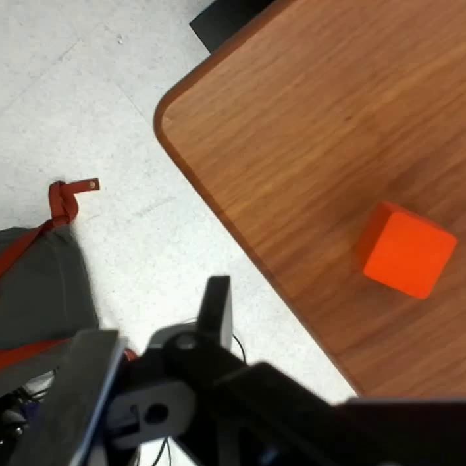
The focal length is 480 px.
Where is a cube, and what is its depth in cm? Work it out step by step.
Location: (411, 256)
Edge pixels: (386, 285), (420, 216)
Size in the image = √((420 - 386)² + (285 - 216)²) = 77 px
Physical size ≈ 3.1 cm
Distance = focal length × physical size / size in the image = 480 × 3.1 / 77 = 19.3 cm
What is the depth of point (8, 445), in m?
1.03
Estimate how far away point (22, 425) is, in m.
1.07
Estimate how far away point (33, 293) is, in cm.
89.2
